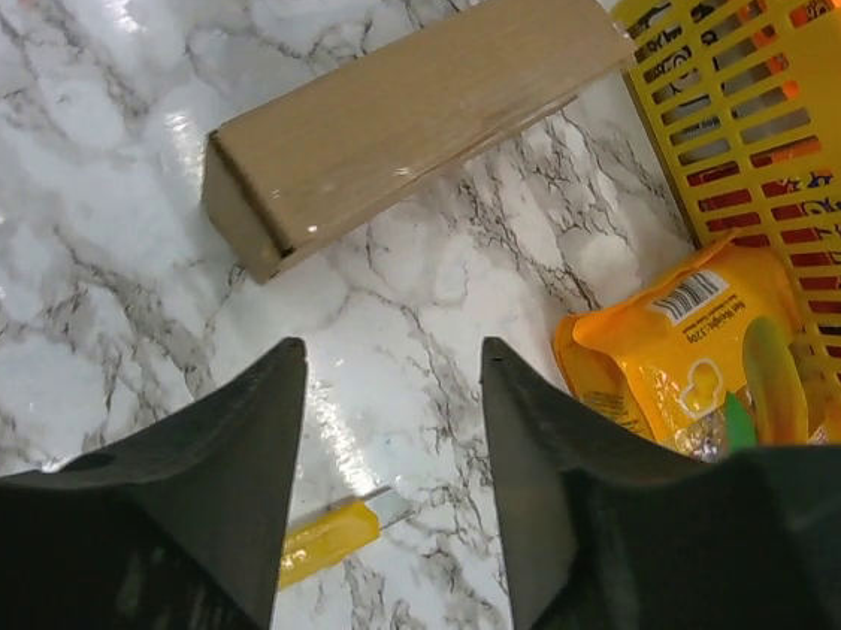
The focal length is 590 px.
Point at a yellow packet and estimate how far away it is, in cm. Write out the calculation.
Pixel: (656, 362)
Edge pixels: (565, 376), (793, 334)
Apparent size = sqrt((793 - 565)^2 + (376 - 334)^2) = 232 px
Real size: about 12.8 cm
Distance from the camera = focal length * real size / apparent size = 590 * 12.8 / 232 = 32.6 cm
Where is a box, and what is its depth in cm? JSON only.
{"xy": [308, 166], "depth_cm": 20.1}
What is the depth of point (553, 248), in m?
0.357
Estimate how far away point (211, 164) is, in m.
0.212
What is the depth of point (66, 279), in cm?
25.7
